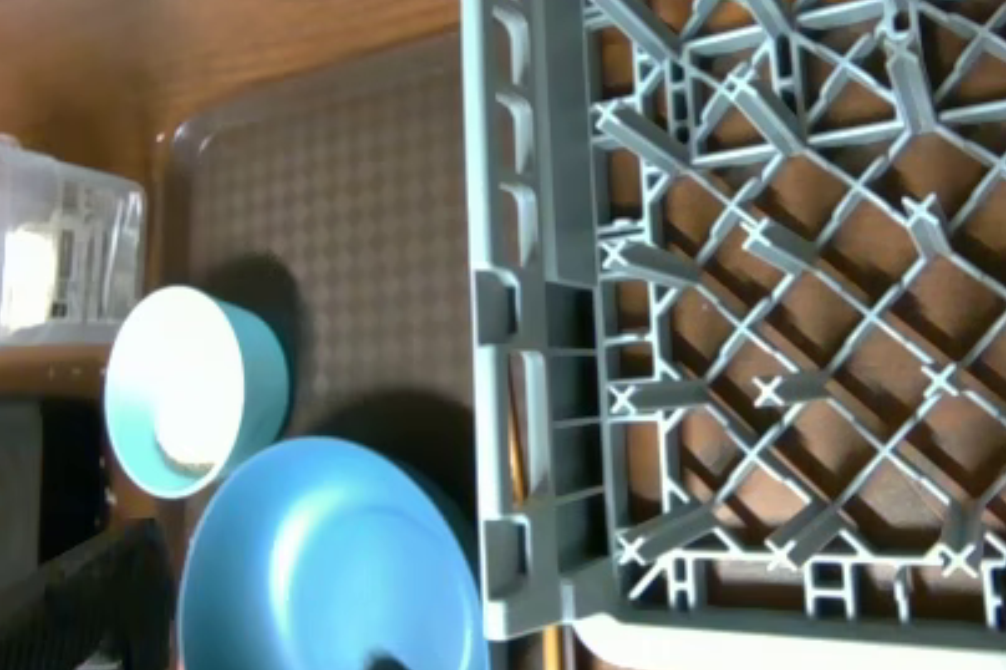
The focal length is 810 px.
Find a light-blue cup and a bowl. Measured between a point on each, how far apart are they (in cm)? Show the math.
Light-blue cup: at (195, 374), depth ≈ 49.9 cm
Bowl: at (329, 576), depth ≈ 45.1 cm
Difference in the image plane ≈ 14.6 cm
Depth difference = 49.9 - 45.1 = 4.8 cm
Total distance = sqrt(difference in the image plane^2 + depth difference^2) = sqrt(14.6^2 + 4.8^2) = 15.4 cm
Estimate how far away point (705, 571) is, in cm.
35.7
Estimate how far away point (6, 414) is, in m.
0.613
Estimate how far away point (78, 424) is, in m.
0.551
